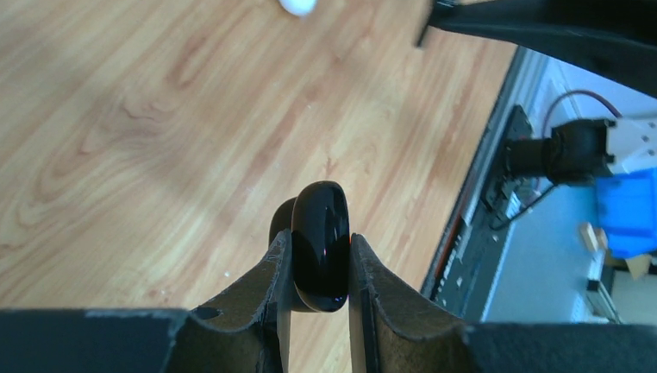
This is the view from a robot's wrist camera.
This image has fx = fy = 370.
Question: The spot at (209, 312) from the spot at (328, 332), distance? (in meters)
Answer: 0.326m

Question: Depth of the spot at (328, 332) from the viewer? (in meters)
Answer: 0.373m

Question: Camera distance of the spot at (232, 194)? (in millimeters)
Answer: 312mm

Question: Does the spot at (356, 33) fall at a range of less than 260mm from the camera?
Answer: no

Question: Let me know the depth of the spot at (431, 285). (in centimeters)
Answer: 48.8cm

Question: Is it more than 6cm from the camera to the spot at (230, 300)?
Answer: yes

